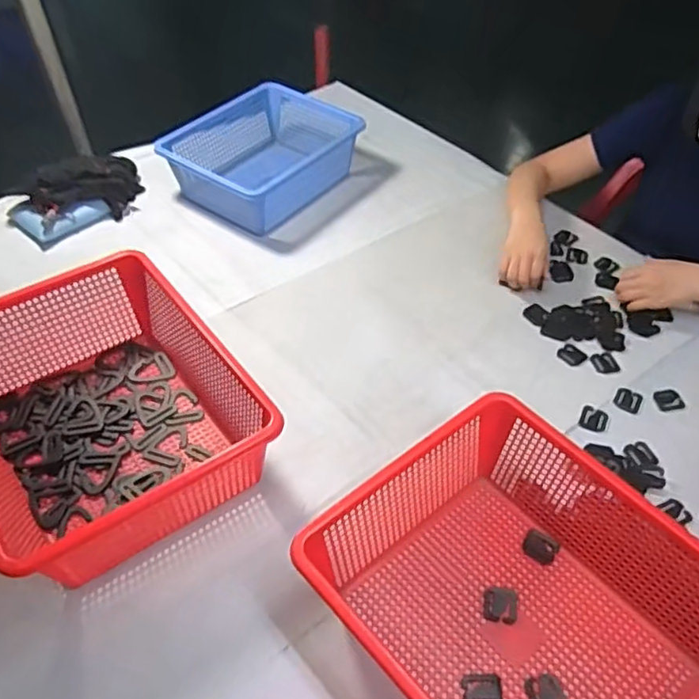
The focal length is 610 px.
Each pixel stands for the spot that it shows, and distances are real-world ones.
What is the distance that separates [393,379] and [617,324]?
1.180ft

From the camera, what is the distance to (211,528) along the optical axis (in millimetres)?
699

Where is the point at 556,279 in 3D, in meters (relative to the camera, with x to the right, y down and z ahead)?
(0.336, -0.107, 1.008)

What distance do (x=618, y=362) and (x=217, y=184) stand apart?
733 mm

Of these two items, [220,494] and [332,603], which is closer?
[332,603]

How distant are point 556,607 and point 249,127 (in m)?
1.00

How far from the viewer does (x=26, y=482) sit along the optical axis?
0.73 meters

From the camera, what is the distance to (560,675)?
0.58 metres

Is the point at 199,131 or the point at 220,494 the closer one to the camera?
the point at 220,494

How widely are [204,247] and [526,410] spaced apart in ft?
2.12

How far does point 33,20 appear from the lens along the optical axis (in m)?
1.00

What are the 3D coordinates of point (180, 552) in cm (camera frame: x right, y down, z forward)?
(-19.3, 23.5, 67.6)

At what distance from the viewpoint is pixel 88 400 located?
0.81 m

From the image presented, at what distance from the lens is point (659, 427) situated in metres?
0.80

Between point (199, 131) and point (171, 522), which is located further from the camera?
point (199, 131)

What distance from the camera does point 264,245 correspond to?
1088mm

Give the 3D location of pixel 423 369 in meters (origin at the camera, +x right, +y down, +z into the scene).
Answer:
(0.107, 0.034, 0.879)

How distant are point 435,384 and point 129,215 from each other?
2.084 feet

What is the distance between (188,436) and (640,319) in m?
0.69

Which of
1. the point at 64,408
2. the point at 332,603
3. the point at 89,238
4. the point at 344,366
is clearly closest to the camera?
the point at 332,603

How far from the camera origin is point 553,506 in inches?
27.32

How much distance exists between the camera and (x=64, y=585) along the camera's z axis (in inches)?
25.24

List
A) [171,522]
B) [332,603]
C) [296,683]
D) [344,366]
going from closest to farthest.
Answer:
[332,603] → [296,683] → [171,522] → [344,366]
